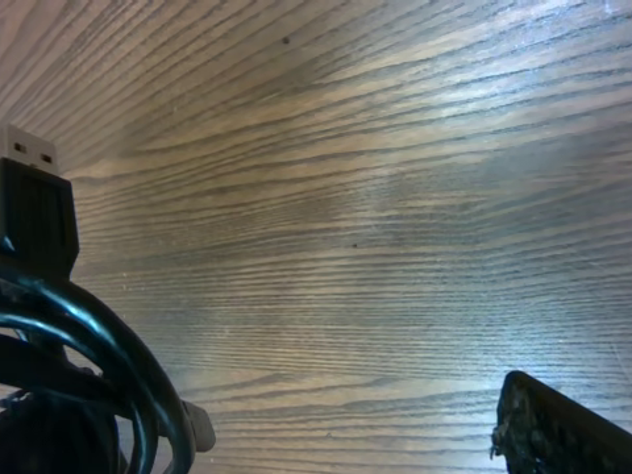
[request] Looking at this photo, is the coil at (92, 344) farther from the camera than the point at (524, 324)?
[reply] nope
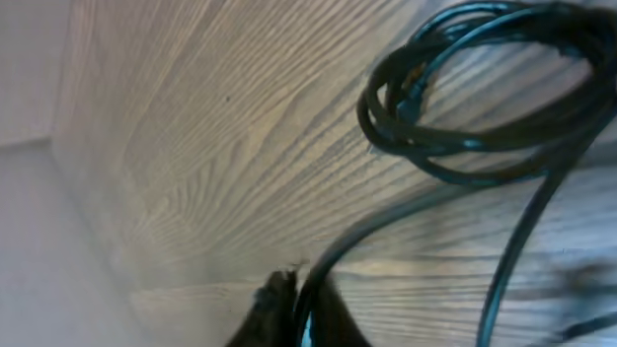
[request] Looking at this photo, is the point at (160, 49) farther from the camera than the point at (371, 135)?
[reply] yep
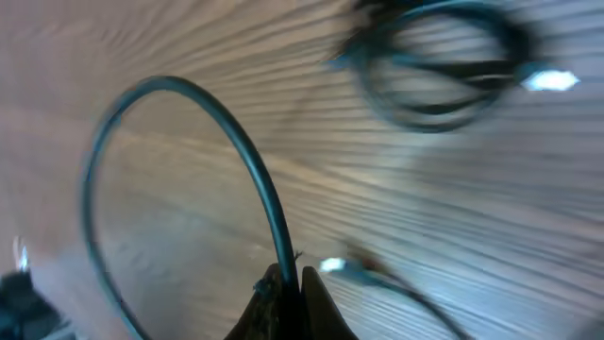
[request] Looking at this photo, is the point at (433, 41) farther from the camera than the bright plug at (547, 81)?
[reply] yep
